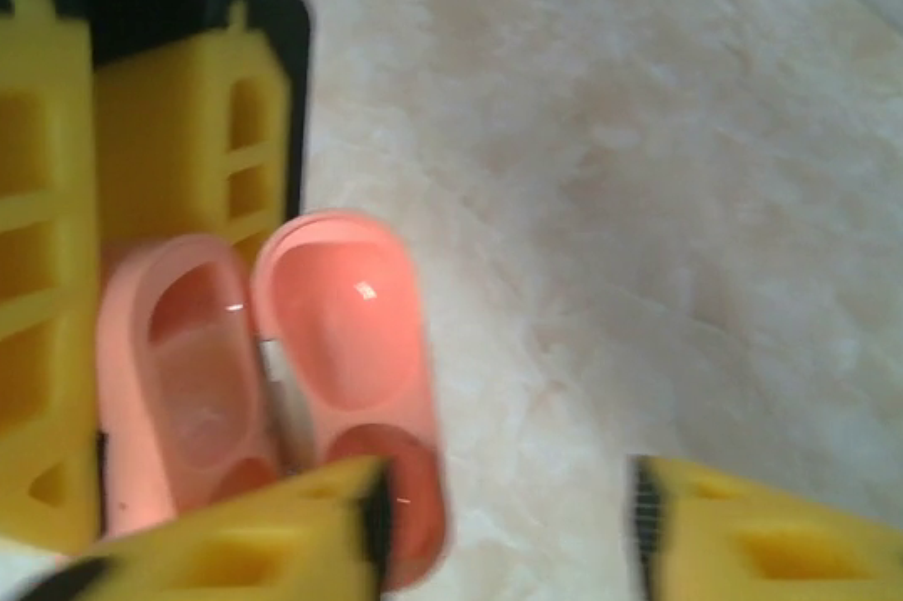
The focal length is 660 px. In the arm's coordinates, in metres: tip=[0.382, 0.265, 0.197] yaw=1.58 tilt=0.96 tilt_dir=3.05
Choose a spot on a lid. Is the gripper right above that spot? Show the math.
Lid: pixel (347, 335)
Going straight down, the gripper lands at: (445, 563)
Error right in the image ≈ -0.025 m
Error up in the image ≈ 0.020 m
Image right, in the arm's axes = (cos(yaw), sin(yaw)) = (cos(1.58), sin(1.58)) = (-0.009, 1.000)
Image up, in the arm's axes = (-sin(yaw), cos(yaw)) = (-1.000, -0.009)
Move = error right * image right + error up * image up = -0.025 * (-0.009, 1.000) + 0.020 * (-1.000, -0.009) = (-0.020, -0.025) m
Target = tip + move = (0.382, 0.265) + (-0.020, -0.025) = (0.362, 0.240) m
Length of the move = sqrt((-0.020)^2 + (-0.025)^2) = 0.032 m
Lined up (within 0.02 m)? 0.032 >= 0.02, so no
